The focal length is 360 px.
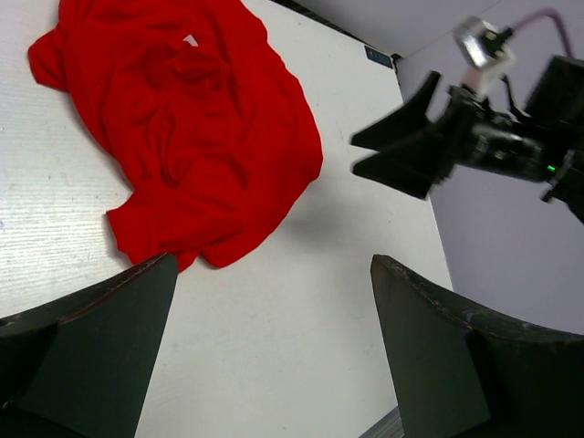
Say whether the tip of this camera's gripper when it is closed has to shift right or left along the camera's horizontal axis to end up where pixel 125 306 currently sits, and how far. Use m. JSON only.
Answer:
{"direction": "left", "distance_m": 0.042}

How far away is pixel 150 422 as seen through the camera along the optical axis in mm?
335

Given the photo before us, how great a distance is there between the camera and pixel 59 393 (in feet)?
0.248

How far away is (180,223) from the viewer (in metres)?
0.365

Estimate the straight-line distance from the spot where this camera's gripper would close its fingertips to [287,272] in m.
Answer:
0.343

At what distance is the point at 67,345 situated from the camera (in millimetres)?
78

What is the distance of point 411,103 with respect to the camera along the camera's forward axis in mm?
408

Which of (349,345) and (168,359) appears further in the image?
(349,345)

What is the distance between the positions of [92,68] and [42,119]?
0.223ft

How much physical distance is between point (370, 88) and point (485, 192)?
35.1 cm

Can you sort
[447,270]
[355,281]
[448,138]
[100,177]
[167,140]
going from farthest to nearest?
[447,270] > [355,281] > [167,140] > [100,177] > [448,138]

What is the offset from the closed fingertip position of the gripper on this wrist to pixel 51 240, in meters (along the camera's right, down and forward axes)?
(-0.203, -0.001, 0.167)

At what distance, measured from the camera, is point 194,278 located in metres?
0.398

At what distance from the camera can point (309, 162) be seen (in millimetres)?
557

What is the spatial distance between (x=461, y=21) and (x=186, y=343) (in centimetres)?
86.6

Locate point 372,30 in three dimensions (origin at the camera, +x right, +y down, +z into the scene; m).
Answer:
(0.193, -0.424, 0.784)

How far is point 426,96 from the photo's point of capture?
0.402 metres

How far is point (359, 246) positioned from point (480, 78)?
0.331 m

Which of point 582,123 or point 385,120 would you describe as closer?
point 582,123

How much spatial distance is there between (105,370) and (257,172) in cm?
40.8

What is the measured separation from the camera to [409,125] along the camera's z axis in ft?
1.379

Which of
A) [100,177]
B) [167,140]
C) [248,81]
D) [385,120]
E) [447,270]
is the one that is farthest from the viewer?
[447,270]

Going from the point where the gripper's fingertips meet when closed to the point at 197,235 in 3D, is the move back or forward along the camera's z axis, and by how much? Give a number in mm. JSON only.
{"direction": "forward", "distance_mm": 227}

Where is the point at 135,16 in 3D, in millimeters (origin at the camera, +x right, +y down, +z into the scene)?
(-166, -227, 392)

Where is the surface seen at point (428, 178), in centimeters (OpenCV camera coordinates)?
(14.1, -4.4, 35.2)

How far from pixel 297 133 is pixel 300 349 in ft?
1.030
